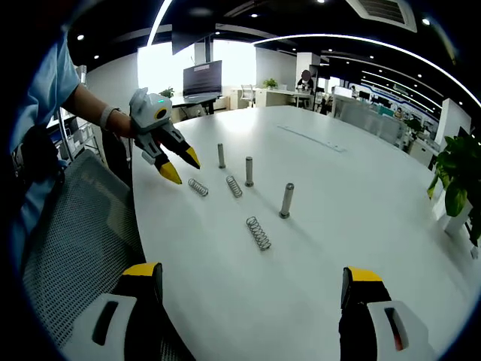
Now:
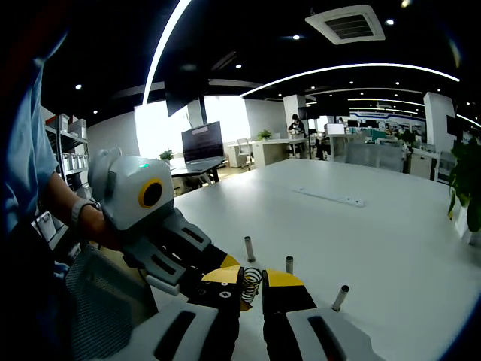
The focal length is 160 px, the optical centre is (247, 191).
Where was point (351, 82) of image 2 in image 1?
[371, 56]
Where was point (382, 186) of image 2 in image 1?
[369, 147]
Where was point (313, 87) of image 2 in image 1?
[330, 50]
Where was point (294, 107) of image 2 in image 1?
[307, 63]
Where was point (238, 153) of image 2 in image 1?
[240, 97]
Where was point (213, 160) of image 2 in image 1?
[210, 95]
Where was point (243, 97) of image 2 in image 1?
[254, 45]
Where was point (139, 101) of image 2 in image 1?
[143, 43]
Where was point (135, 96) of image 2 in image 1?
[140, 38]
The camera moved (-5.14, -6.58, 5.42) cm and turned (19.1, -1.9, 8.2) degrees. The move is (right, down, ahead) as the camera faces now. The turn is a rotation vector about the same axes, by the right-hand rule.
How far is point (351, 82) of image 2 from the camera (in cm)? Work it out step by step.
In image 1: (371, 56)
Lens distortion: too large to triangulate
Depth by eye ≈ 318.9 cm
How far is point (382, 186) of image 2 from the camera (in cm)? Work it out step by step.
In image 1: (369, 147)
Lens distortion: too large to triangulate
Depth by eye ≈ 51.5 cm
